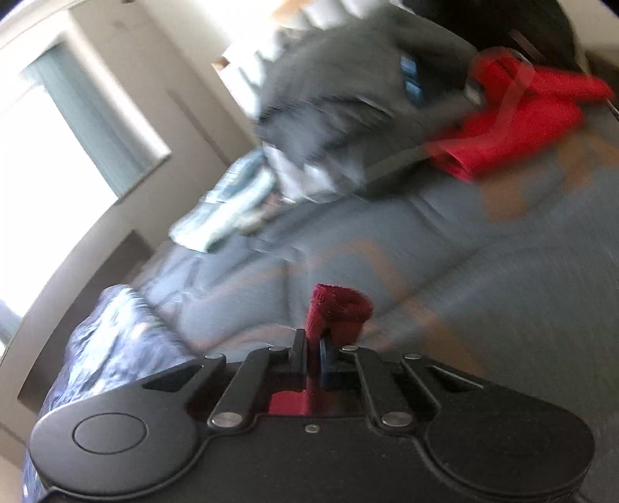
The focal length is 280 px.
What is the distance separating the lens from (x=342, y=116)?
0.316m

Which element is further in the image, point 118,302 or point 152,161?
point 152,161

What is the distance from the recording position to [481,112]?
1.035ft

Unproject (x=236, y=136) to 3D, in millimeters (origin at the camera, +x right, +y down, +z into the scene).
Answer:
(-540, -899, 1827)

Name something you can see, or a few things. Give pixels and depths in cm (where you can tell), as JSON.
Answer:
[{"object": "blurred bright red folded garment", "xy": [515, 128], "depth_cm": 24.7}, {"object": "grey quilted bedcover", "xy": [484, 263], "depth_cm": 19.9}, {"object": "dark red knitted sleeve cuff", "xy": [339, 310]}]

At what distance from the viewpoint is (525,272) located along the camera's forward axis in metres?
0.168

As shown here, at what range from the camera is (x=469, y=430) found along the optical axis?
0.048 metres

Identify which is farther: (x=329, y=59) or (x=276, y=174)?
(x=276, y=174)

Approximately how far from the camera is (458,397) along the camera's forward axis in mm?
60

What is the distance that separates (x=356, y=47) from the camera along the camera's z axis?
0.303 m

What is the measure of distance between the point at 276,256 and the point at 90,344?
693mm

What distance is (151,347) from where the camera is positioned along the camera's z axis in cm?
35.7

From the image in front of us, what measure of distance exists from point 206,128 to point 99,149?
0.856 meters

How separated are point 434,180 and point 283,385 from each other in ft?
0.999

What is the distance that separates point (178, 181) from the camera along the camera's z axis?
5.241 ft

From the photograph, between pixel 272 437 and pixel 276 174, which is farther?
pixel 276 174

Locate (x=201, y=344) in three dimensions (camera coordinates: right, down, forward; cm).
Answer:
(-14.9, 10.5, 35.2)

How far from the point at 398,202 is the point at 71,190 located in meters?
2.249
